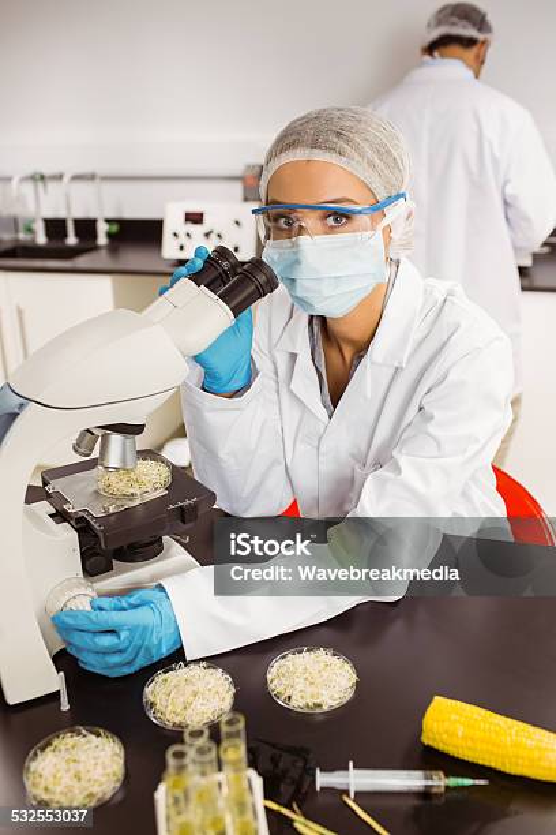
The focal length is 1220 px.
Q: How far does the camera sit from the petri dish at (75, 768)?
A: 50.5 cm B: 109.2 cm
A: B
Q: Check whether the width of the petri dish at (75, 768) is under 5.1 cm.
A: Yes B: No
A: B
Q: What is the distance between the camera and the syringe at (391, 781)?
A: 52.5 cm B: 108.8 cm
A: B
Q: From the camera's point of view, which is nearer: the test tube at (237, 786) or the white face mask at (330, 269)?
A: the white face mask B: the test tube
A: B
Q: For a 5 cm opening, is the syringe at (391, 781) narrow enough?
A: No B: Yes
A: B
